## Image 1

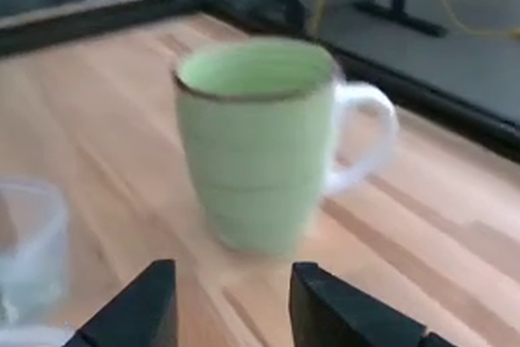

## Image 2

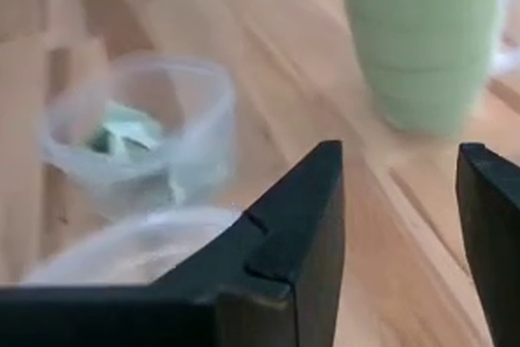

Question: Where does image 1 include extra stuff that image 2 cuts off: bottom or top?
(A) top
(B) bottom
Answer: A

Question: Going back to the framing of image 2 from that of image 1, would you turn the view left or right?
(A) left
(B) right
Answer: A

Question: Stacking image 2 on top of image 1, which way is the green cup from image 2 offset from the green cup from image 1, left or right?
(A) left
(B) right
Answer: B

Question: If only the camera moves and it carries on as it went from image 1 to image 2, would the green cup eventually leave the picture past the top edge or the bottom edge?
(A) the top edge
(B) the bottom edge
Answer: A

